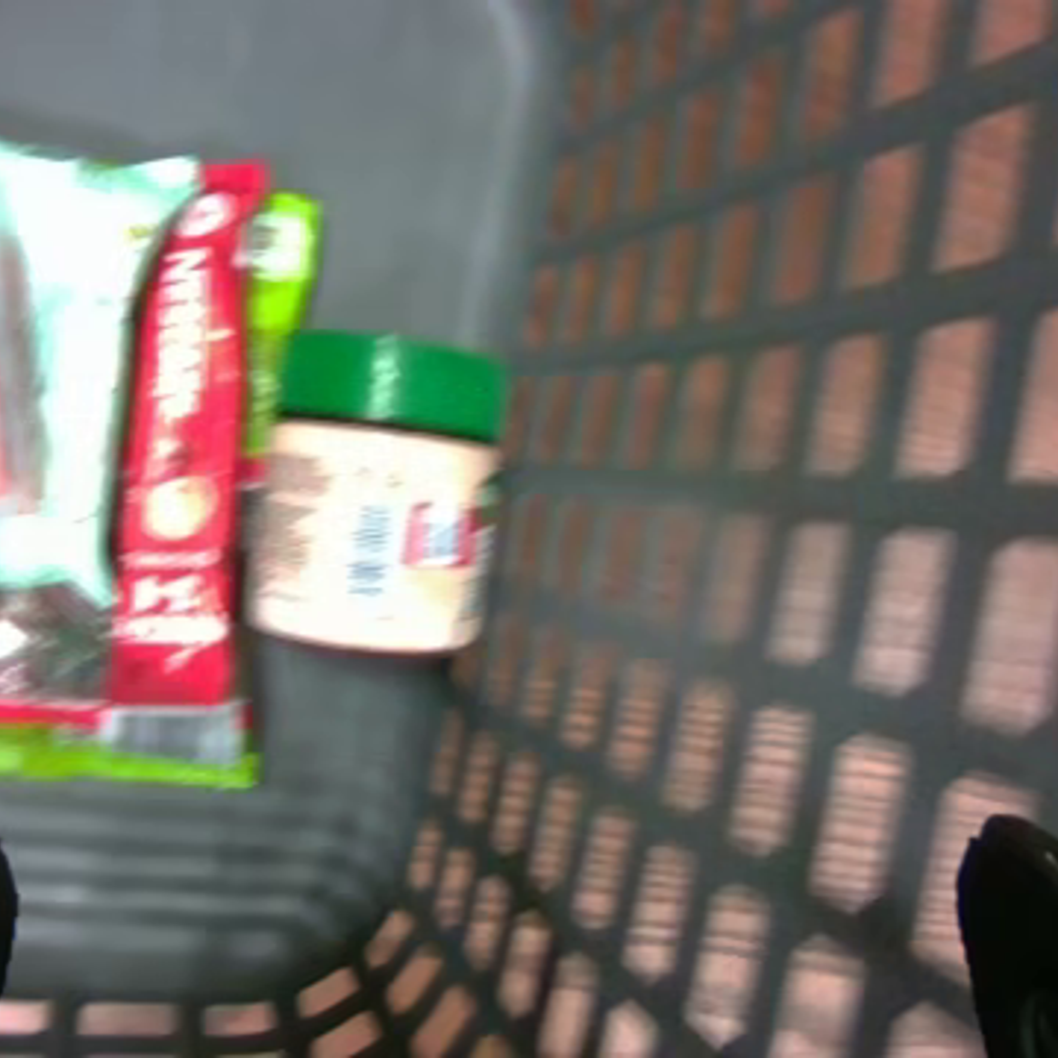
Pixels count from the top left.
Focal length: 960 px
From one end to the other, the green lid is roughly 6 centimeters.
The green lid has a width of 2 centimeters.
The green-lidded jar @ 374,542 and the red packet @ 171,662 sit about 6 centimeters from each other.
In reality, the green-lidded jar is 6 centimeters wide.
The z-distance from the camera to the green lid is 25 centimeters.
